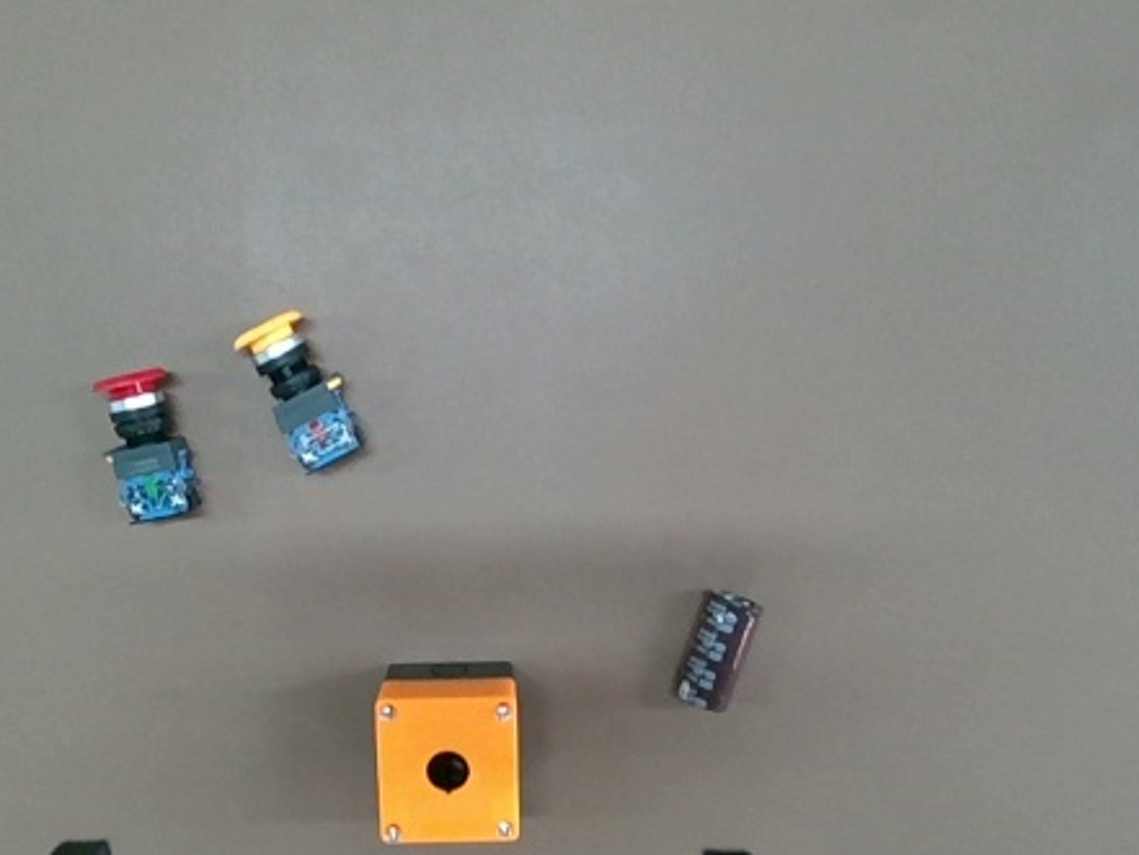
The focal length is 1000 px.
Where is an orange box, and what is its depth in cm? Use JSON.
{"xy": [450, 714], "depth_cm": 50.7}
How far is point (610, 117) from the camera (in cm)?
52.0
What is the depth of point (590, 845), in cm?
58.2
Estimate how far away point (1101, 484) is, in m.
0.547
